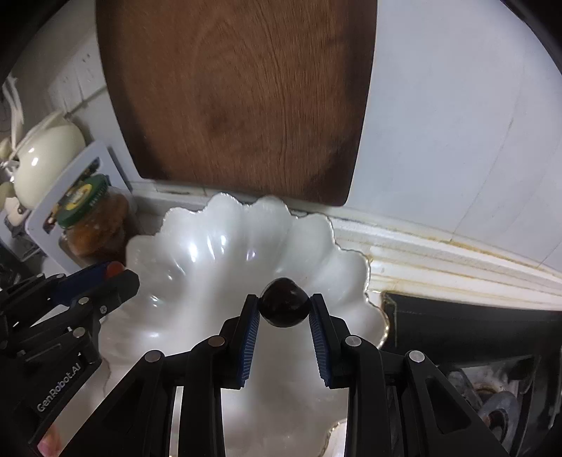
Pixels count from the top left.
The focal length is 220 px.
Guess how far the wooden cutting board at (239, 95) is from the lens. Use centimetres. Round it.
14 centimetres
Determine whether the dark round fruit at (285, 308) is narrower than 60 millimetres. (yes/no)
Yes
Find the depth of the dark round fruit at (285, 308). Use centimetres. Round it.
11 centimetres
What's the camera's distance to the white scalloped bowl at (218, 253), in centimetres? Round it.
26 centimetres
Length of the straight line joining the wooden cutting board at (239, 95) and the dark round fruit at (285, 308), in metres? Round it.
0.15 metres
